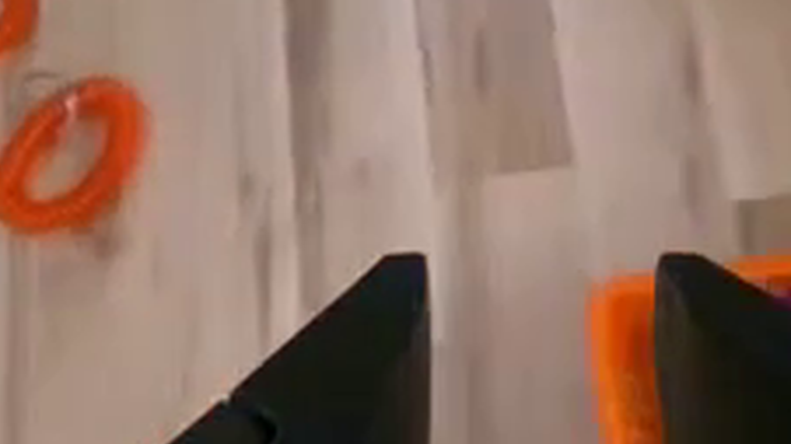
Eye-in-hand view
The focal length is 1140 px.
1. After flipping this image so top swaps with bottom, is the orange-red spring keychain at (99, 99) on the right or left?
left
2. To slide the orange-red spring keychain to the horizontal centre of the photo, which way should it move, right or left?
right
